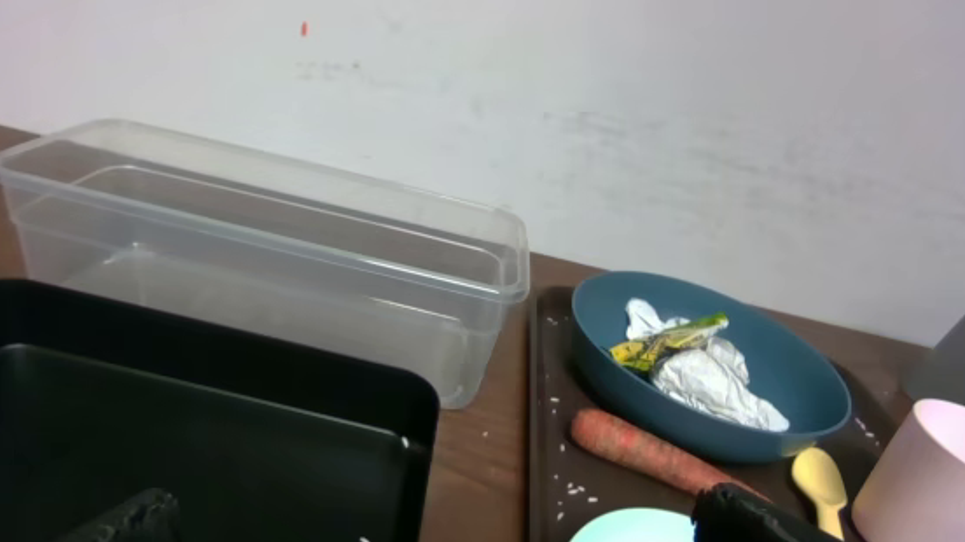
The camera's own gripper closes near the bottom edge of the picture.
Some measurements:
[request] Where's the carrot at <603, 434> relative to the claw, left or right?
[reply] right
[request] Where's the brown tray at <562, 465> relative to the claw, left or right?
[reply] right
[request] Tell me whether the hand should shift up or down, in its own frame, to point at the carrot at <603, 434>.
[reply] down
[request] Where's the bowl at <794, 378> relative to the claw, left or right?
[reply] right
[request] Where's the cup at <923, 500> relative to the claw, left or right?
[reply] right
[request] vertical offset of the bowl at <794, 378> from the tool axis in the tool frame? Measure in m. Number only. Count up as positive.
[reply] -0.161
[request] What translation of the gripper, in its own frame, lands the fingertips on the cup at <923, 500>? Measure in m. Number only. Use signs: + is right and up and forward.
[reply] 0.267, -0.153, 0.161
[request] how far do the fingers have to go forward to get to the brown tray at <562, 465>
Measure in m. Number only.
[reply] 0.199
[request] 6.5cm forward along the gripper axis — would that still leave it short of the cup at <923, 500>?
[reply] Yep
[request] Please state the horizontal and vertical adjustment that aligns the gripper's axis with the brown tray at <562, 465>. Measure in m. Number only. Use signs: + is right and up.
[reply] 0.077, -0.161
